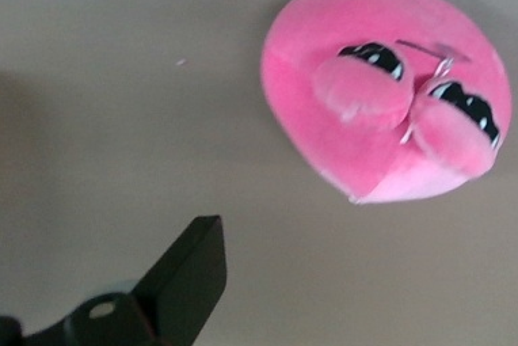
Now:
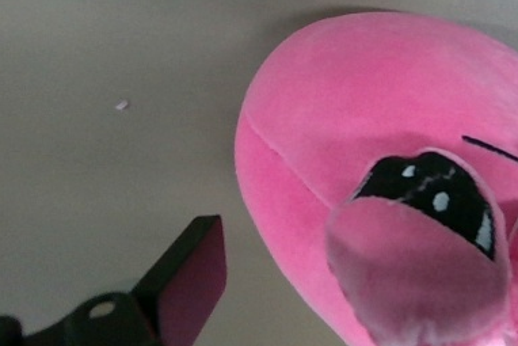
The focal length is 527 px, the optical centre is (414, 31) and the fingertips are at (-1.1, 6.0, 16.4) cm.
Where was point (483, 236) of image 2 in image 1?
[395, 73]
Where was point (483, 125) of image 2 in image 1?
[410, 34]
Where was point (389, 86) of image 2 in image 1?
[352, 14]
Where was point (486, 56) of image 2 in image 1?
out of view
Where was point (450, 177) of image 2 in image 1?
[381, 50]
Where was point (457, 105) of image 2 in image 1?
[394, 23]
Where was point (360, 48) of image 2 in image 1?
out of view
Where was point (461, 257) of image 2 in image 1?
[381, 79]
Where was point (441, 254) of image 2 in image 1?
[370, 77]
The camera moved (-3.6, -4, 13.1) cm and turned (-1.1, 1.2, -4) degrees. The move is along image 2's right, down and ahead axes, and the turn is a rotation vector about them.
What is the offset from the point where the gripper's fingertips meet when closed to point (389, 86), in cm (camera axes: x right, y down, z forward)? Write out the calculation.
Match in image 1: (352, 14)
Lens distortion: small
Without the rotation = (352, 14) rotated by (1.1, -1.2, 4) degrees = (342, -1)
Disparity in y = -1 - 86 = -87 px
Pixels from centre = -1 - 31 = -32 px
Depth = (focal length · move down - pixels from centre · move ahead) / disparity = (527 · (-4) - (-32) · 13.1) / (-87) = (-2108 - (-419.2)) / (-87) = -1688.8 / (-87) = 19.4 cm
Right of the camera = (x - centre x) · depth / focal length = (389 - 414) · 19.4 / 527 = -0.9 cm
Down from the camera = (y - centre y) · depth / focal length = (86 - 31) · 19.4 / 527 = 2.0 cm
Offset = (right, down, depth) - fingertips = (-0.9, 2.0, 19.4) - (-1.1, 6.0, 16.4) = (0.2, -4.0, 3.0) cm
Is that point where the fingertips would close? no
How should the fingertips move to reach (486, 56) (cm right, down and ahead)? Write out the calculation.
Match in image 1: out of view, so can't triangulate
Depth ≈ 21.9 cm
Right of the camera = (x - centre x) · depth / focal length = (486 - 414) · 21.9 / 527 = 3.0 cm
Down from the camera = (y - centre y) · depth / focal length = (56 - 31) · 21.9 / 527 = 1.0 cm
Offset = (right, down, depth) - fingertips = (3.0, 1.0, 21.9) - (-1.1, 6.0, 16.4) = (4.1, -5.0, 5.5) cm
Is that point where the fingertips would close? no
